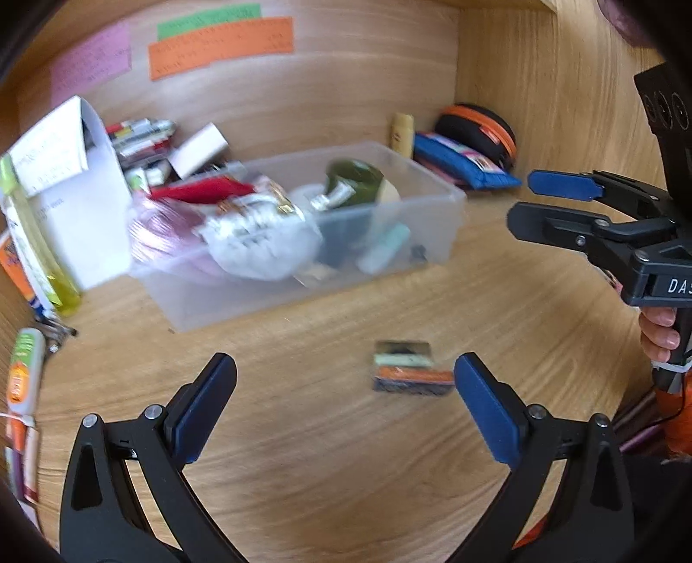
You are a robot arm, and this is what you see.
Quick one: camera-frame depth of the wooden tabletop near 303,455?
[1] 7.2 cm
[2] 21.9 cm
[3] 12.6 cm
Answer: [3] 12.6 cm
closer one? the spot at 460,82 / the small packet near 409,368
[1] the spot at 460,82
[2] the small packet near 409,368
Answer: [2] the small packet near 409,368
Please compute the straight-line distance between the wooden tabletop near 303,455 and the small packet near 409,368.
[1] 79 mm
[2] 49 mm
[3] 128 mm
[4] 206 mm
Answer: [1] 79 mm
